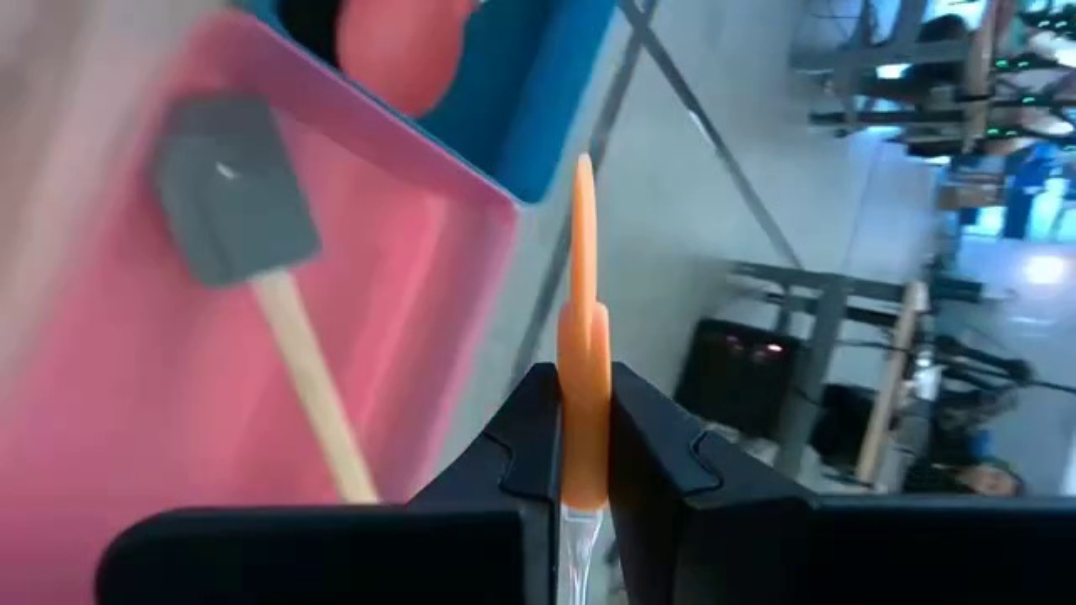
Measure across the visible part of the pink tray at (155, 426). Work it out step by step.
True span ≈ 19.4 cm
Opposite edges: (65, 279), (429, 461)
Span in pixels = √((429 - 65)² + (461 - 279)²) = 407 px
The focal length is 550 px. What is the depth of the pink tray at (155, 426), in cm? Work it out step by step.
Depth = focal length · true span / span in pixels = 550 · 19.4 / 407 = 26.2 cm
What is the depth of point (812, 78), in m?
3.202
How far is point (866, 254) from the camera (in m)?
4.329
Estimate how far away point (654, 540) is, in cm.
7.5
